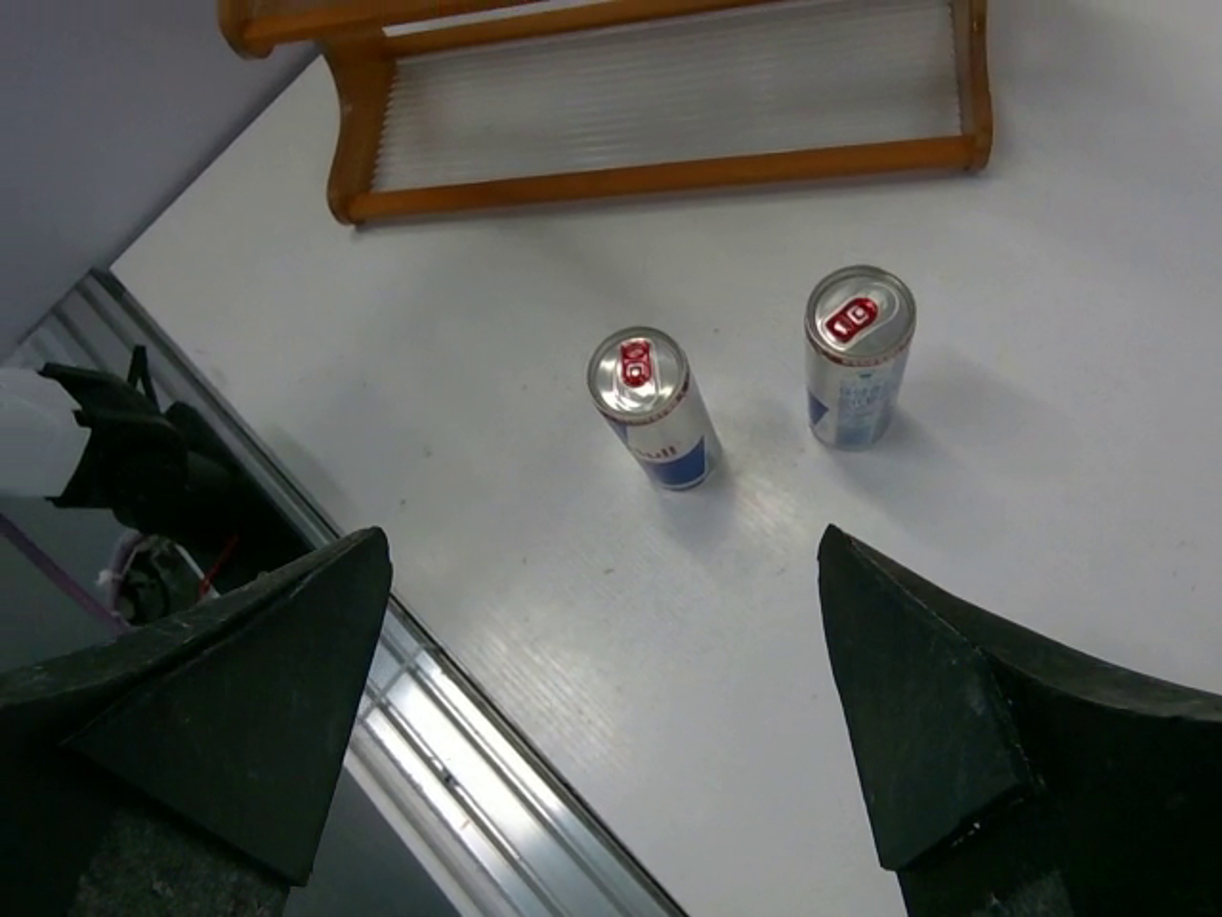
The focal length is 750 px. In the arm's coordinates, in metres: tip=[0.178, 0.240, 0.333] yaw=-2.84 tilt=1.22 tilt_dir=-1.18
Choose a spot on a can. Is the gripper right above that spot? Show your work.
Can: at (863, 310)
Going straight down, the gripper lands at: (756, 661)
Gap right in the picture ≈ 0.071 m
Gap up in the picture ≈ 0.153 m
Picture right, in the arm's axes = (cos(yaw), sin(yaw)) = (cos(-2.84), sin(-2.84)) = (-0.955, -0.297)
Picture up, in the arm's axes = (-sin(yaw), cos(yaw)) = (0.297, -0.955)
Move = gap right × picture right + gap up × picture up = 0.071 × (-0.955, -0.297) + 0.153 × (0.297, -0.955) = (-0.022, -0.167) m
New position = tip + move = (0.178, 0.240) + (-0.022, -0.167) = (0.156, 0.073) m
Distance to move = √((-0.022)² + (-0.167)²) = 0.168 m
Lined up (within 0.02 m)? 0.168 ≥ 0.02, so no
